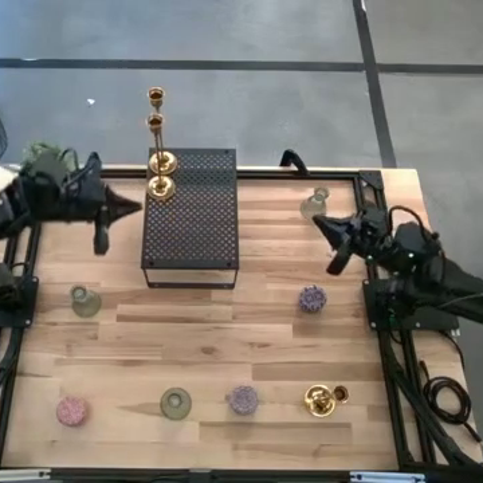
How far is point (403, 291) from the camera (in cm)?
90.2
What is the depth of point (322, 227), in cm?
89.4
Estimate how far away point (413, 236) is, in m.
0.77
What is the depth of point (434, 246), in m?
0.76
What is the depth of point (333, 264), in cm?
83.2
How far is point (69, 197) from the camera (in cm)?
77.9
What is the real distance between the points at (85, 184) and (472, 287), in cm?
74.5
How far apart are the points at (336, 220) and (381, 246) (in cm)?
10.4
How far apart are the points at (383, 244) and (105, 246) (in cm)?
53.8
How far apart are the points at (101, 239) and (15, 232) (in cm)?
14.8
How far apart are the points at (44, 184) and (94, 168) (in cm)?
13.7
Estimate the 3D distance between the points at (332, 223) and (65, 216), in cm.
53.7
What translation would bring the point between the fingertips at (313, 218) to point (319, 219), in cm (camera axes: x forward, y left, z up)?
-1.1, -1.1, -0.3
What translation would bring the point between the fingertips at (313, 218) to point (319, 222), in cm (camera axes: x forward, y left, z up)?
-1.6, -0.9, -0.9
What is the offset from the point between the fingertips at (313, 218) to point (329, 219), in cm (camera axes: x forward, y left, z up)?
-1.3, -3.0, -0.3
